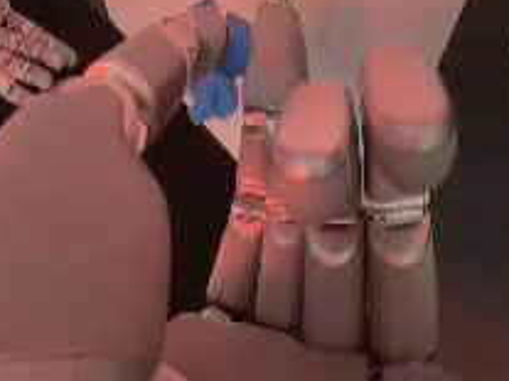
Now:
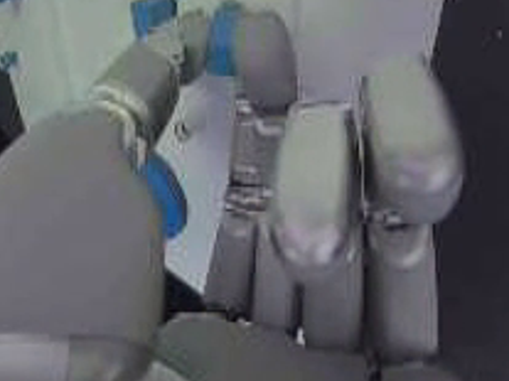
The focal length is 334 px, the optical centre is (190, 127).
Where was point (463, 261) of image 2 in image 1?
[455, 233]
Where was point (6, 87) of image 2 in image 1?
out of view
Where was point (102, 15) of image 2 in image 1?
out of view
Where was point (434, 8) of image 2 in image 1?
[458, 11]
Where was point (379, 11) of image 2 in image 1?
out of view
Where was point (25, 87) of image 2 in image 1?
out of view
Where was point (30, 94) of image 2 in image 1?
out of view
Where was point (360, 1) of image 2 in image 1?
out of view
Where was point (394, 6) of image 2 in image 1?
out of view
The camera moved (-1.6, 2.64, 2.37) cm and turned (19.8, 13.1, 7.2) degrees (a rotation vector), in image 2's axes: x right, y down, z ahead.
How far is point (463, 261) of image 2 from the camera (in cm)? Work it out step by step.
Match in image 1: (455, 233)
Lens distortion: too large to triangulate
Depth by eye ≈ 11.9 cm
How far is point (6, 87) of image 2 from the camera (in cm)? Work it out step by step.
Match in image 1: out of view, so can't triangulate
Depth by eye ≈ 34.0 cm
